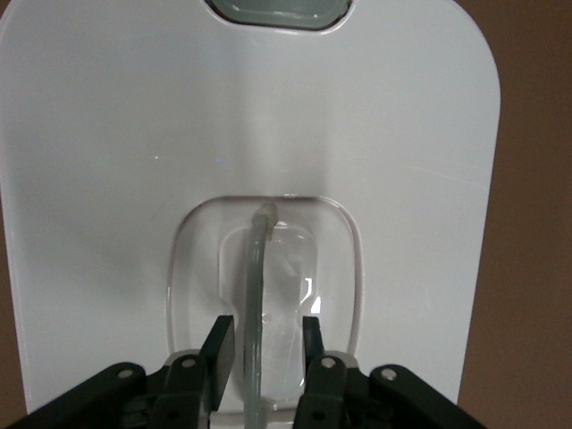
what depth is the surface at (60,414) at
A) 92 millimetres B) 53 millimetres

A

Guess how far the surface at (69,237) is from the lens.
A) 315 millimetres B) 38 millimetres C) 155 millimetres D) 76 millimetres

C

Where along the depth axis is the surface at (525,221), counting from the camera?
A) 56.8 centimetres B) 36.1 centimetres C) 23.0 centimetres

B

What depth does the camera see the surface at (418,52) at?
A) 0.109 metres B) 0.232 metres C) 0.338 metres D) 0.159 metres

D

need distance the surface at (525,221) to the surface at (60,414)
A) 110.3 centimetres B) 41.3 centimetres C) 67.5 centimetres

B

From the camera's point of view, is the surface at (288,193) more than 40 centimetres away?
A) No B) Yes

A

